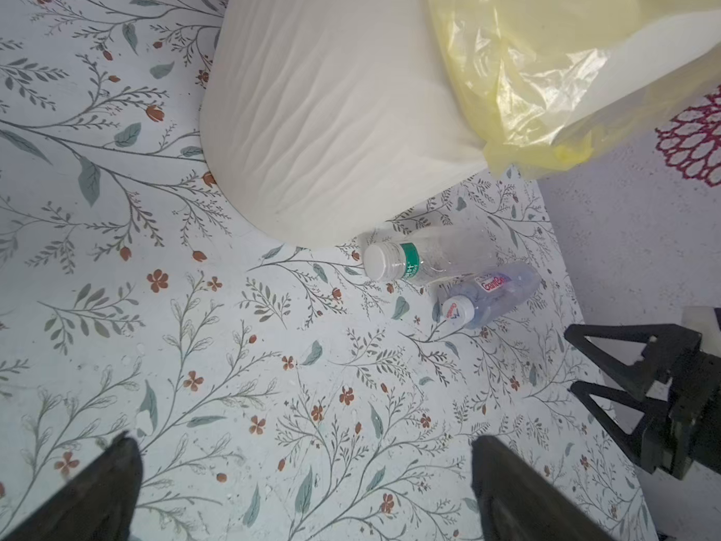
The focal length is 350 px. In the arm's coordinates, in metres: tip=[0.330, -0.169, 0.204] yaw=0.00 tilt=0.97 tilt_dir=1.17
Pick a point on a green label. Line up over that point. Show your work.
Green label: at (412, 255)
Where the gripper would land: (172, 433)
Offset right in the image ≈ 0.218 m
Offset up in the image ≈ 0.158 m
Image right, in the arm's axes = (cos(yaw), sin(yaw)) = (cos(0.00), sin(0.00)) = (1.000, 0.000)
Image up, in the arm's axes = (-sin(yaw), cos(yaw)) = (0.000, 1.000)
Move = offset right · image right + offset up · image up = 0.218 · (1.000, 0.000) + 0.158 · (0.000, 1.000) = (0.218, 0.158) m
New position = tip + move = (0.330, -0.169) + (0.218, 0.158) = (0.548, -0.011) m
Length of the move = √(0.218² + 0.158²) = 0.269 m
Lined up before moving (within 0.02 m)? 0.269 ≥ 0.02, so no
